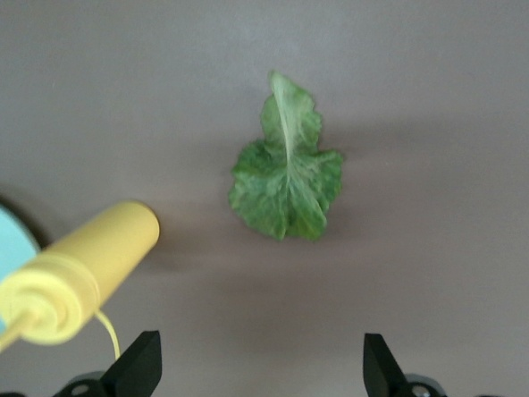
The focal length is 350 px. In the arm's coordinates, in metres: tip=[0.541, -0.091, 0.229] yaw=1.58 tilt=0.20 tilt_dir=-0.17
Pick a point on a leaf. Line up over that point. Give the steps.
Leaf: at (284, 190)
Going straight down, the gripper lands at: (283, 207)
Gap right in the picture ≈ 0.002 m
Gap up in the picture ≈ 0.021 m
Picture right, in the arm's axes = (cos(yaw), sin(yaw)) = (cos(1.58), sin(1.58)) = (-0.009, 1.000)
Picture up, in the arm's axes = (-sin(yaw), cos(yaw)) = (-1.000, -0.009)
Move = gap right · picture right + gap up · picture up = 0.002 · (-0.009, 1.000) + 0.021 · (-1.000, -0.009) = (-0.021, 0.002) m
Goal = tip + move = (0.541, -0.091) + (-0.021, 0.002) = (0.520, -0.089) m
Distance to move = √((-0.021)² + 0.002²) = 0.021 m
Lined up before the move (within 0.02 m)? 0.021 ≥ 0.02, so no
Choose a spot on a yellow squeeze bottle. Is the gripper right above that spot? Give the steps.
Yellow squeeze bottle: at (50, 297)
Going straight down, the gripper lands at: (283, 207)
Gap right in the picture ≈ -0.154 m
Gap up in the picture ≈ -0.017 m
Picture right, in the arm's axes = (cos(yaw), sin(yaw)) = (cos(1.58), sin(1.58)) = (-0.009, 1.000)
Picture up, in the arm's axes = (-sin(yaw), cos(yaw)) = (-1.000, -0.009)
Move = gap right · picture right + gap up · picture up = -0.154 · (-0.009, 1.000) + (-0.017) · (-1.000, -0.009) = (0.018, -0.154) m
Goal = tip + move = (0.541, -0.091) + (0.018, -0.154) = (0.559, -0.245) m
Distance to move = √(0.018² + (-0.154)²) = 0.155 m
Lined up (within 0.02 m)? 0.155 ≥ 0.02, so no
